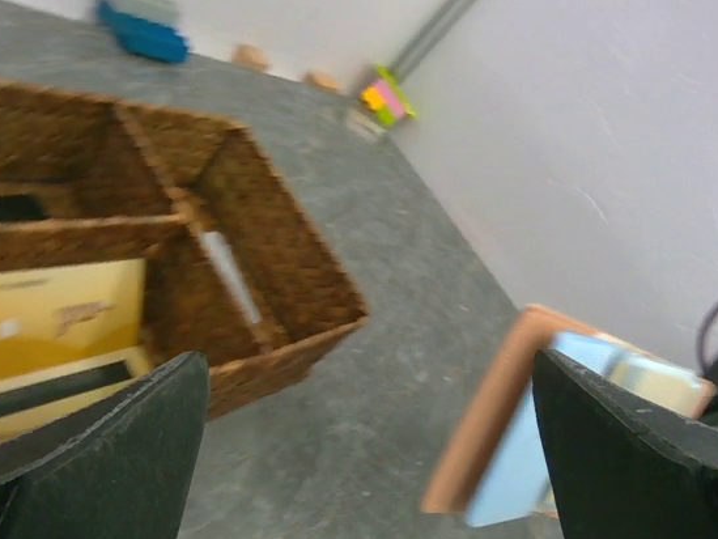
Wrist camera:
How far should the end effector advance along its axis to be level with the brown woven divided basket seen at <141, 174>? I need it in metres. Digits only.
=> 0.188
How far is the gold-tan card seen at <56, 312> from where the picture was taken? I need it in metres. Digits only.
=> 0.288
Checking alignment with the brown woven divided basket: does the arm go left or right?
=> left
